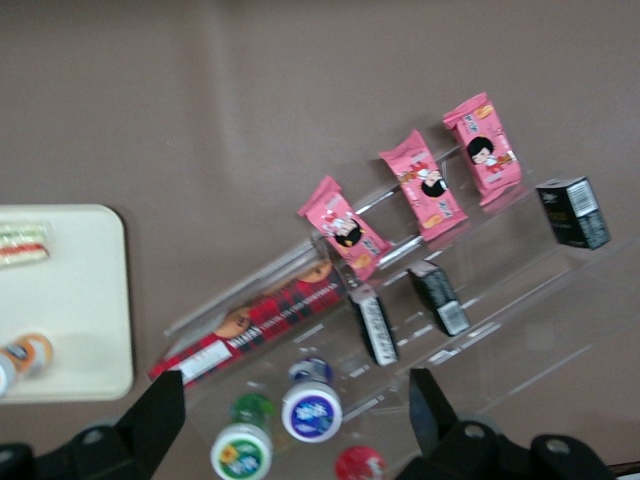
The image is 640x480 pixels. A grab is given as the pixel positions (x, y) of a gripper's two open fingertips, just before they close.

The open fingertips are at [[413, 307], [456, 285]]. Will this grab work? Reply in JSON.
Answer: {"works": true}

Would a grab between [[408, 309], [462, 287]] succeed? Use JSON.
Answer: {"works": true}

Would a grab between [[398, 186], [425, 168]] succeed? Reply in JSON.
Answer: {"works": false, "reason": "too_narrow"}

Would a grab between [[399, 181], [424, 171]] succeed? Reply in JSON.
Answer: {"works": false, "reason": "too_narrow"}

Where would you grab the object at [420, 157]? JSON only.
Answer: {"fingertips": [[382, 190], [449, 177]]}

